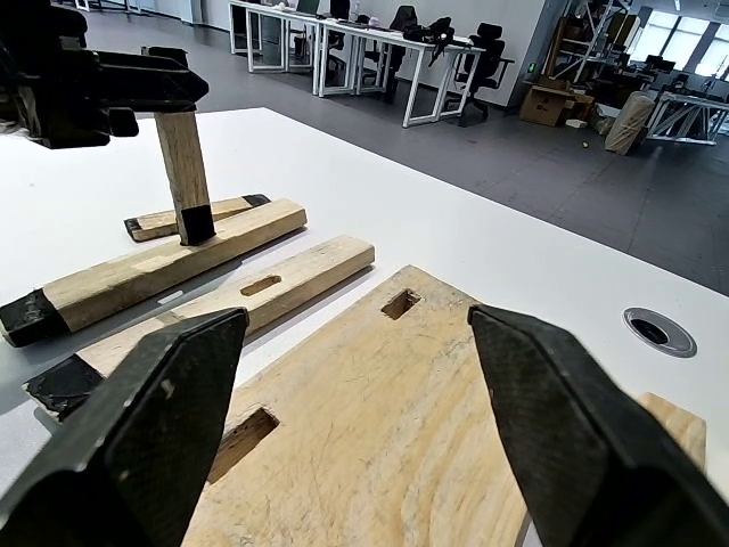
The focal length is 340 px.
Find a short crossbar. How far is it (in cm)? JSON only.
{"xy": [181, 154], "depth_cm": 24.2}
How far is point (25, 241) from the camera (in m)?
0.282
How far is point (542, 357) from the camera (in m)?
0.066
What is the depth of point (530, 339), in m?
0.071
